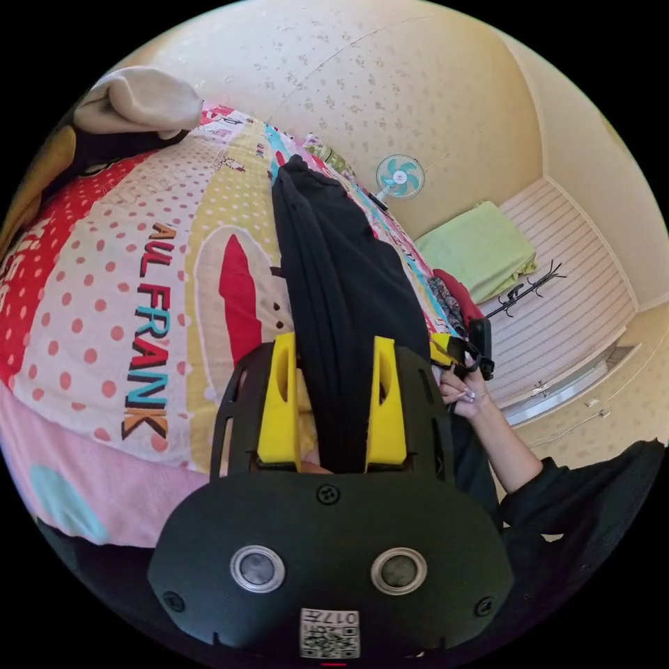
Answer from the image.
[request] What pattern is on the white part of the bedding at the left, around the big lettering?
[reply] It has pinkish-red polka dots on a pale background.
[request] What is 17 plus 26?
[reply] 43
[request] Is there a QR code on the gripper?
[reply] Yes, there is.
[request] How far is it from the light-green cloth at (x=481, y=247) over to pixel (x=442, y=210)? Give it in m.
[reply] 0.64m.
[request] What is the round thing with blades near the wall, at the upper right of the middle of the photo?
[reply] An electric fan
